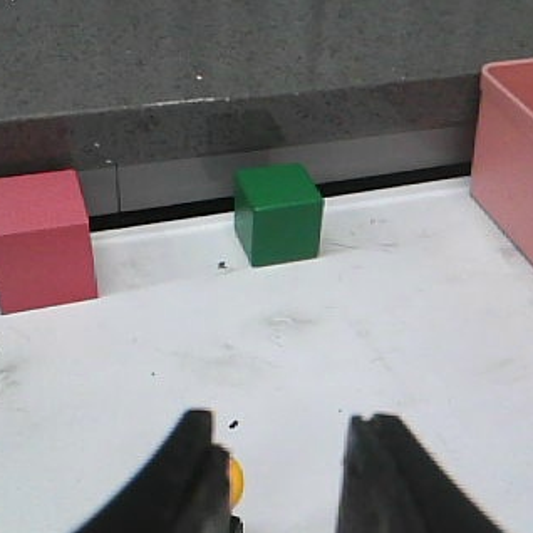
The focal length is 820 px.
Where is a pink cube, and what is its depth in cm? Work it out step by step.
Pixel: (32, 217)
Edge pixels: (26, 174), (47, 305)
Apparent size = √((47 - 26)² + (305 - 174)²) = 133 px
Physical size ≈ 8.2 cm
Depth = focal length × physical size / apparent size = 820 × 8.2 / 133 = 50.6 cm
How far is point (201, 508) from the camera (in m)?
0.10
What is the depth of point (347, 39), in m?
0.62
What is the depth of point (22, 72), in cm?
54.5
